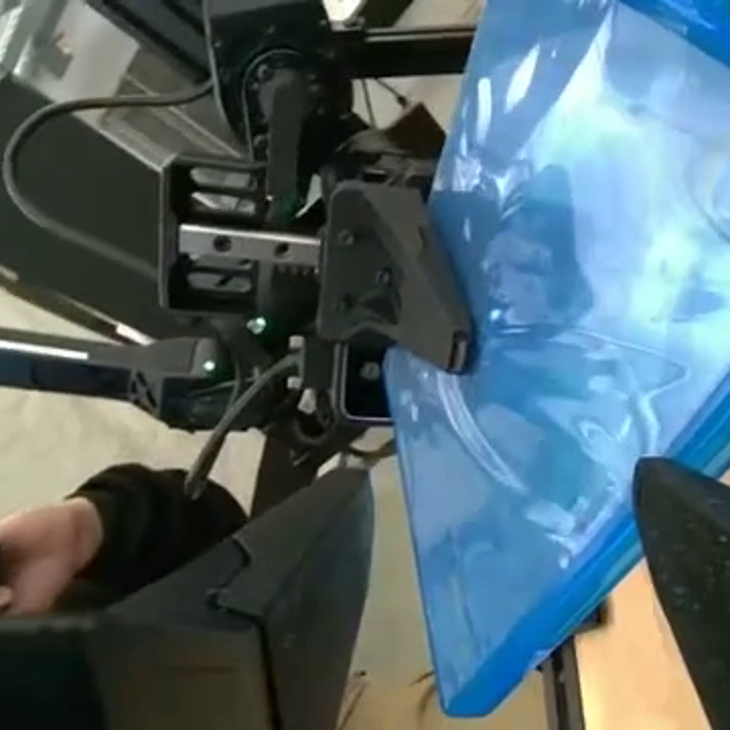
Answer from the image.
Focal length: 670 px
To reach the case located at <722, 159>, the hand has to go right.
From the lens, the case located at <722, 159> is about 0.107 m away.
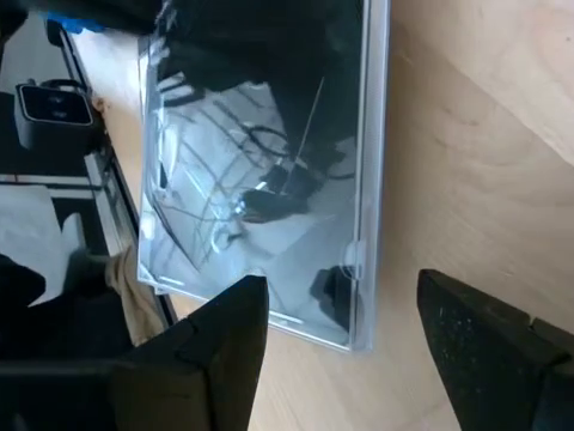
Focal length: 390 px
To reach the case located at <264, 70>, the hand has to go left.
From the lens, the case located at <264, 70> is about 0.138 m away.
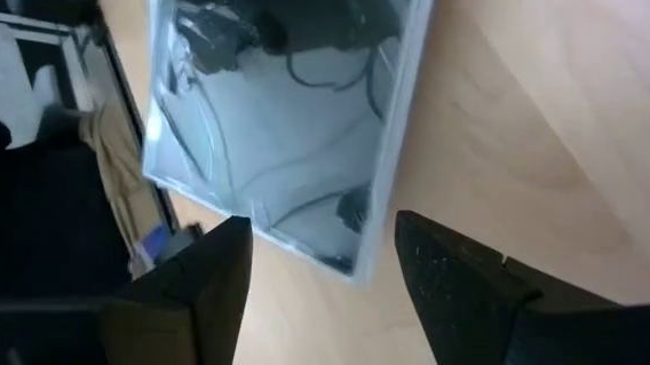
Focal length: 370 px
To reach the case located at <290, 31>, the hand has to go left.
From the lens, the case located at <290, 31> is about 0.140 m away.
